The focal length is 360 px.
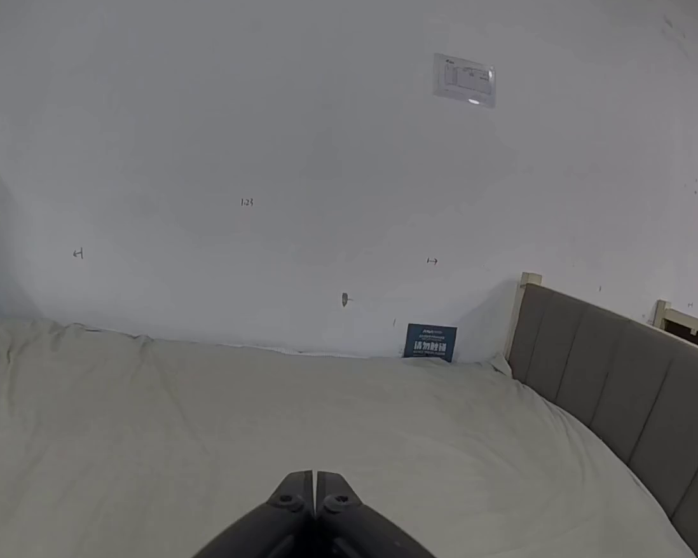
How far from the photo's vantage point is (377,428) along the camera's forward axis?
0.702 metres

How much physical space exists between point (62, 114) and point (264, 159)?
84.3cm

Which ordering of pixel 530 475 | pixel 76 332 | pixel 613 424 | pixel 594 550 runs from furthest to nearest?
pixel 76 332, pixel 613 424, pixel 530 475, pixel 594 550

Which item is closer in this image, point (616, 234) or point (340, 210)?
point (340, 210)

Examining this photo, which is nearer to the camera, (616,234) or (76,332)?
(76,332)

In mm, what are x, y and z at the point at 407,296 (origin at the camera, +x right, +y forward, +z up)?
(195, 1185, -56)

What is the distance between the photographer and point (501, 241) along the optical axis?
3.885 feet

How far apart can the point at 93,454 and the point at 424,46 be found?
1.427 metres

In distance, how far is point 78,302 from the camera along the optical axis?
109.2cm

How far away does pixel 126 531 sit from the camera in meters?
0.330

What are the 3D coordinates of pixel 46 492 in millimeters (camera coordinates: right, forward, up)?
(-444, 336, -304)

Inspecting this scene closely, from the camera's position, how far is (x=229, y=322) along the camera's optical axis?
1.149m

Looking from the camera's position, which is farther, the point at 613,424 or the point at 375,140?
the point at 375,140

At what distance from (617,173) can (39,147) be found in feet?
7.442

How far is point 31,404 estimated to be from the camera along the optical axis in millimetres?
525

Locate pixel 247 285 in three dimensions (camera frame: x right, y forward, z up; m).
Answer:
(-0.327, 1.138, -0.016)

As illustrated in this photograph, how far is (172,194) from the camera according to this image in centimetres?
107.7

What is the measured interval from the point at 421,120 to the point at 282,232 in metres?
0.585

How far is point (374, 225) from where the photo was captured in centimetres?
114.5

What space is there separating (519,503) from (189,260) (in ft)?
3.657

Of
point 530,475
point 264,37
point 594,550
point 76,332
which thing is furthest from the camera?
point 264,37

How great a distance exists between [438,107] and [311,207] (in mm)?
542

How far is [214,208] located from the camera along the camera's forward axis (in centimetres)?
109.6
